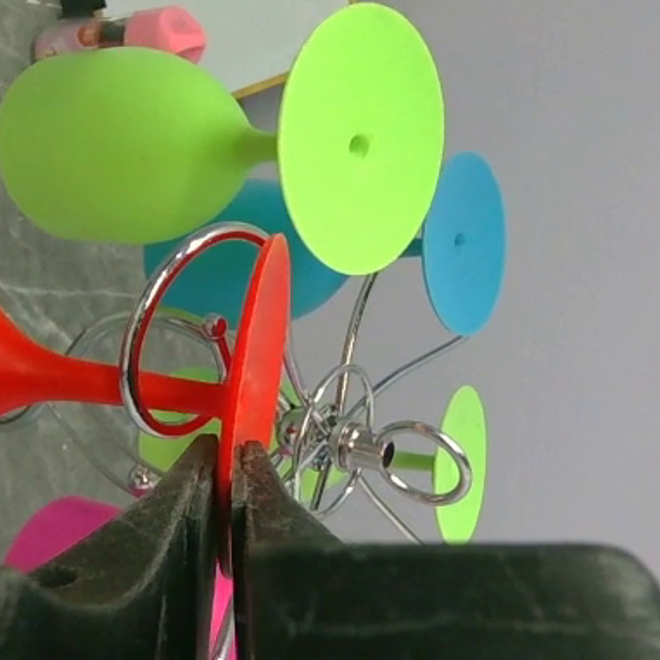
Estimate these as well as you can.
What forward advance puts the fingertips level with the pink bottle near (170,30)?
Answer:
13.2in
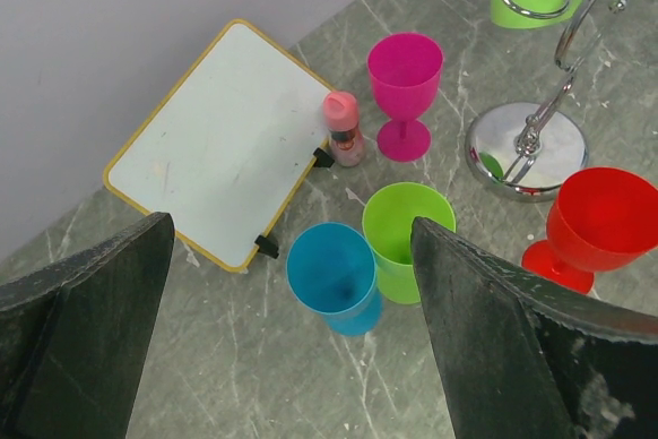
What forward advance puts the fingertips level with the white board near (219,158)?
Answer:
11.9in
